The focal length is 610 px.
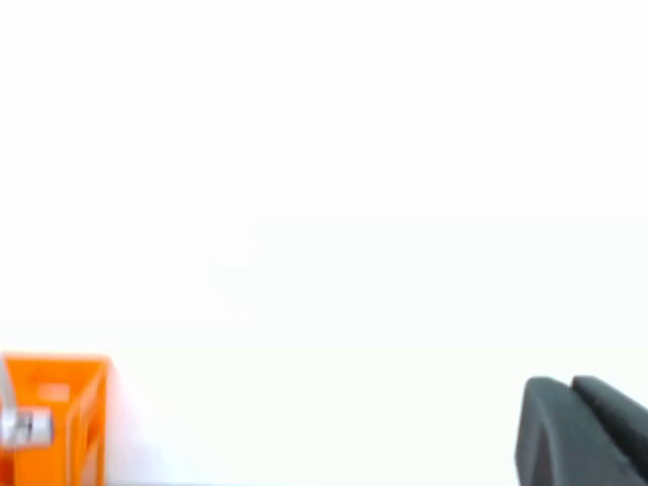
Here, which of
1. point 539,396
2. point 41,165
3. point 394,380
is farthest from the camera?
point 394,380

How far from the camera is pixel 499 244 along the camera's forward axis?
2.141 feet

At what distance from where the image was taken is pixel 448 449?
68.8 cm

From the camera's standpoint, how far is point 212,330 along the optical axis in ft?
2.068

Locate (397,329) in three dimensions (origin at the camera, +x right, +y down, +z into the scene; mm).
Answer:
(81, 78, 656)

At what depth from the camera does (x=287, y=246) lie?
0.625 meters

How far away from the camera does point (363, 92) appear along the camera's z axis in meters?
0.604

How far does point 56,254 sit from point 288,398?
0.897 feet

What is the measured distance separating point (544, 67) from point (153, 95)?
1.260 ft

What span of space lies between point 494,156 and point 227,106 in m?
0.275

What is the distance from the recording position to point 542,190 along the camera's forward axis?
0.648m

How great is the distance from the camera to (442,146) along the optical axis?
2.055ft

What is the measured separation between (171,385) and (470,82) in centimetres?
43.0

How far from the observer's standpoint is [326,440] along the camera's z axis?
66.7cm

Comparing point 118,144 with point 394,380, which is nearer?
point 118,144

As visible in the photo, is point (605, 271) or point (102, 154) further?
point (605, 271)

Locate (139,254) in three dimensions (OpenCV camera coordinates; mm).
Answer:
(-180, -2, 606)

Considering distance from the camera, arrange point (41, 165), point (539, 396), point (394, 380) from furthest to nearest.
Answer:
1. point (394, 380)
2. point (41, 165)
3. point (539, 396)

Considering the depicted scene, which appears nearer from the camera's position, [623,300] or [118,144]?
[118,144]

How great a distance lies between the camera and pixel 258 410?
0.651 meters

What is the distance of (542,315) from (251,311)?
316 mm

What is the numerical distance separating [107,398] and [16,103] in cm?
29.3

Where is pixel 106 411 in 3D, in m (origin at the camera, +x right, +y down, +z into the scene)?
(-0.218, 0.157, 0.627)
